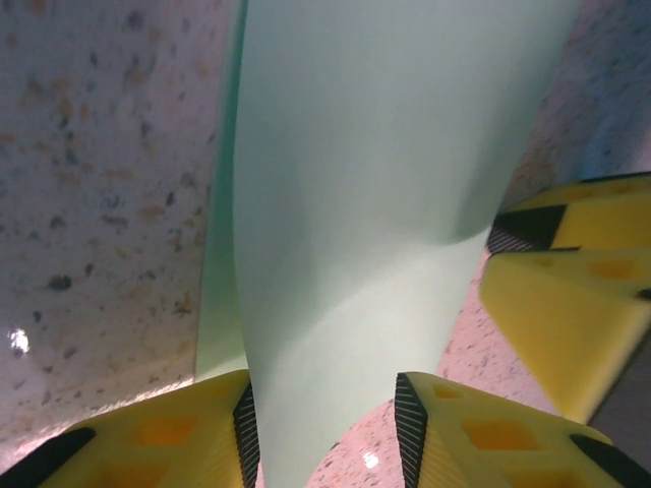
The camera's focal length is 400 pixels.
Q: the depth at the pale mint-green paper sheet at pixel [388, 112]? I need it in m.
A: 0.094 m.
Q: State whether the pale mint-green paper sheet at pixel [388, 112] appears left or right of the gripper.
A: Right.
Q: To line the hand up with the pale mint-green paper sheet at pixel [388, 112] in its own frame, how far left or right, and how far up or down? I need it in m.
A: Right 0.013 m, up 0.058 m.
